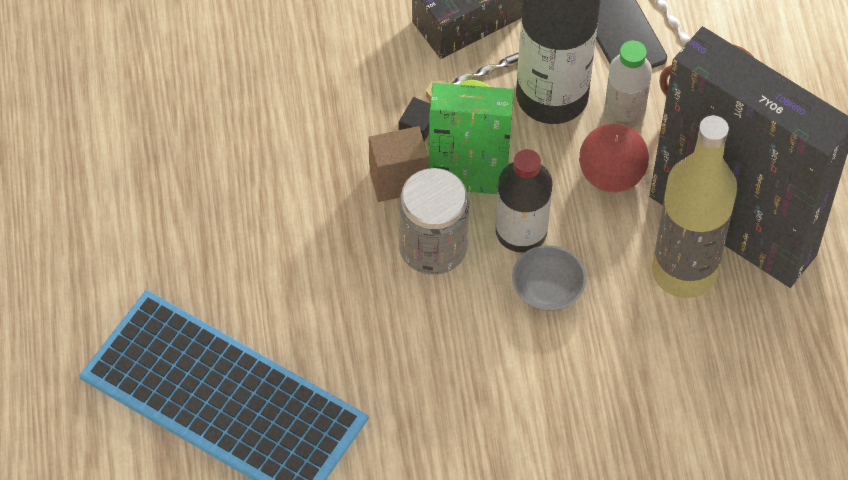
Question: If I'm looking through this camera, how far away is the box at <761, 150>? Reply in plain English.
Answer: From where the picture was taken, the box at <761, 150> is about 2.58 m away.

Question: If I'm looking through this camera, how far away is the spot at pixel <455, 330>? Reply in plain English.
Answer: From where the picture was taken, the spot at pixel <455, 330> is about 2.72 m away.

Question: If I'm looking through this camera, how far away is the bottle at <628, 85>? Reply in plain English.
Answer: From where the picture was taken, the bottle at <628, 85> is about 2.79 m away.

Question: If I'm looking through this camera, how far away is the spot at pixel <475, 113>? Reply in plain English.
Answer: From where the picture was taken, the spot at pixel <475, 113> is about 2.67 m away.

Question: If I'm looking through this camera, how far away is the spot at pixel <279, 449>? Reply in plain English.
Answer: From where the picture was taken, the spot at pixel <279, 449> is about 2.63 m away.

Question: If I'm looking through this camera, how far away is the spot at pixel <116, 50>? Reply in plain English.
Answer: From where the picture was taken, the spot at pixel <116, 50> is about 2.91 m away.

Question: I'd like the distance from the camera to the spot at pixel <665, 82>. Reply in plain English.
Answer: The spot at pixel <665, 82> sits 2.83 m from the camera.

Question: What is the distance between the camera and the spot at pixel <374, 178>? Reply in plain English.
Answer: The distance between the lens and the spot at pixel <374, 178> is 2.79 m.

